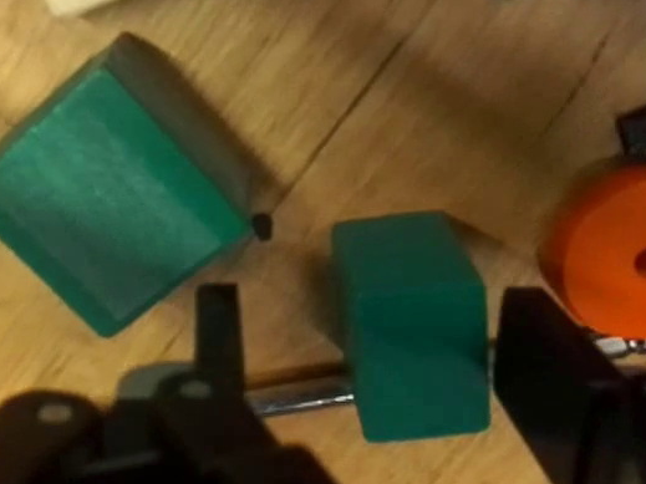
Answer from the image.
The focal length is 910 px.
So how far is the point at (101, 459) from the point at (586, 27) in millimetres?
=> 123 mm.
Could you figure out which of the point at (310, 25) and the point at (101, 459) is farther away?
=> The point at (310, 25).
What is the distance between the camera and the point at (586, 27) in millimetres?
=> 181 mm.
Depth of the point at (244, 67) from the viewer in millimetres?
=> 178 mm.
Depth of the point at (599, 69) from the viewer in millimetres?
=> 185 mm.
How far into the scene is the point at (250, 116), counting from the camera in millimetres?
=> 182 mm.
Report the depth value at the point at (390, 414). [millimetres]
=> 171 mm.
If I drew a straight line from the point at (250, 116) to the point at (599, 69), how long would it be in millimetres?
=> 68 mm.
